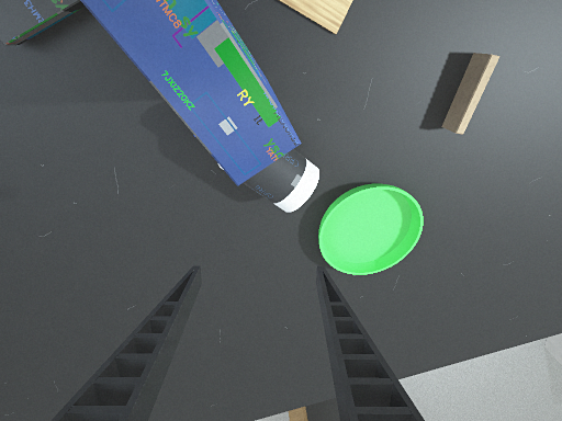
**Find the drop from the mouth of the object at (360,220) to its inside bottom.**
1.3 centimeters.

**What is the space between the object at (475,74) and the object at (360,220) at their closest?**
6.5 centimeters.

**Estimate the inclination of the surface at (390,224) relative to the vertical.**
90°.

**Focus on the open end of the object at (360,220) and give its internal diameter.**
10.3 centimeters.

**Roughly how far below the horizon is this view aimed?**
59°.

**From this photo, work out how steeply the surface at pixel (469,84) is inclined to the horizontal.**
90°.

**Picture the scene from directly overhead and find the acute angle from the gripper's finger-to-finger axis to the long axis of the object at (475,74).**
80°.

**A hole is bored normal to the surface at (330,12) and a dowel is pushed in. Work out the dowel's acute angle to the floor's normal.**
0°.

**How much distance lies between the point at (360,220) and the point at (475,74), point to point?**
16.0 centimeters.

